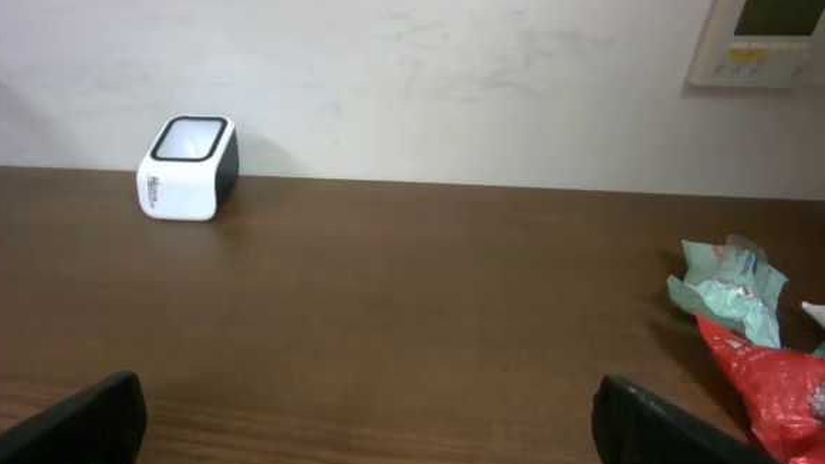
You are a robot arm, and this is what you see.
Question: Which side of the fingers is the red snack pouch on, and how far over, in centimetres?
Answer: I'd say 25.0 cm right.

Question: how much distance between gripper fingers and the pale green packet at (x=729, y=288)
I need it in centimetres.
Answer: The fingertips are 38.2 cm from the pale green packet at (x=729, y=288).

Question: Find the distance between the red snack pouch and the camera. I need it in centimetres.
Answer: That's 28.0 cm.

